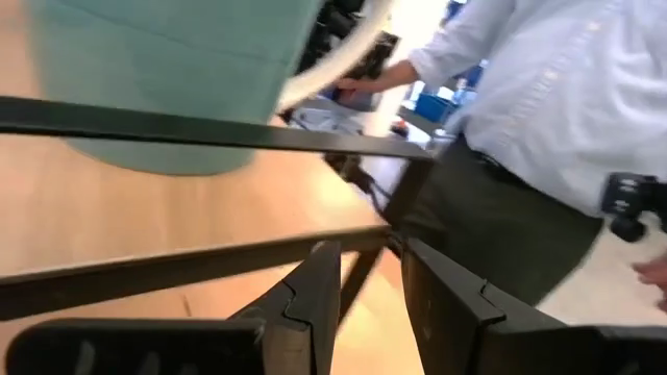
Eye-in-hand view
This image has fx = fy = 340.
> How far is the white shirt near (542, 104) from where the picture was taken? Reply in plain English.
About 0.590 m.
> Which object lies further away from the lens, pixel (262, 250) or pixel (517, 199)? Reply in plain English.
That would be pixel (517, 199).
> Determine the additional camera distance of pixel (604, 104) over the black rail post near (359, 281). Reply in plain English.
About 0.388 m further away.
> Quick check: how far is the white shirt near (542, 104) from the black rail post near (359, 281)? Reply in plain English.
Best guess: 0.599 m.
